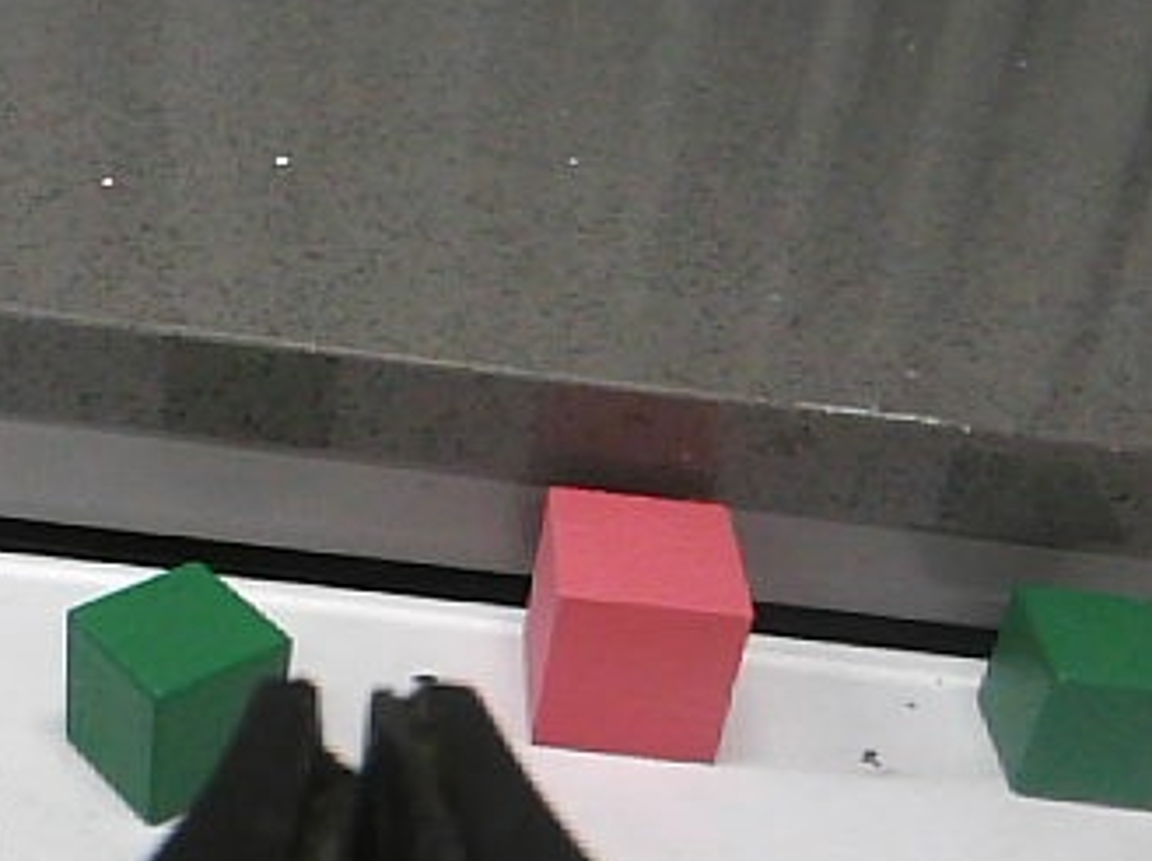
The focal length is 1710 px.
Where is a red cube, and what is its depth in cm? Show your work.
Pixel: (642, 614)
Opposite edges: (623, 750), (654, 500)
Size in the image = sqrt((654 - 623)^2 + (750 - 500)^2) = 252 px
Actual size: about 8.0 cm
Distance from the camera = focal length * actual size / size in the image = 1710 * 8.0 / 252 = 54.3 cm
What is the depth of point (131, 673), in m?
0.48
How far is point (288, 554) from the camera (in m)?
0.60
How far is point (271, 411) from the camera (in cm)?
56.8
